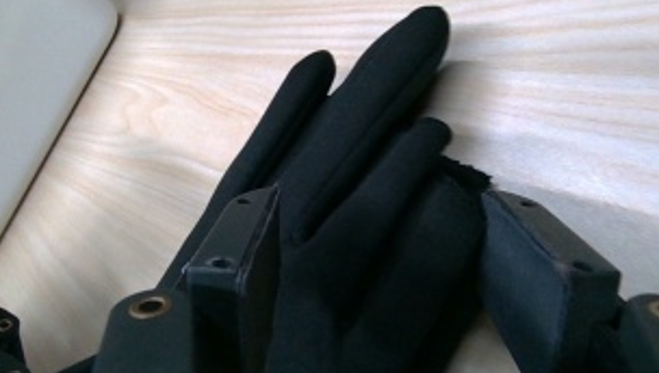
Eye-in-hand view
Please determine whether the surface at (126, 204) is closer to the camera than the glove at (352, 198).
no
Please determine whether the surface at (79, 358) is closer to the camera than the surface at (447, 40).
no
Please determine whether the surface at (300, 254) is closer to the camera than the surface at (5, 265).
yes
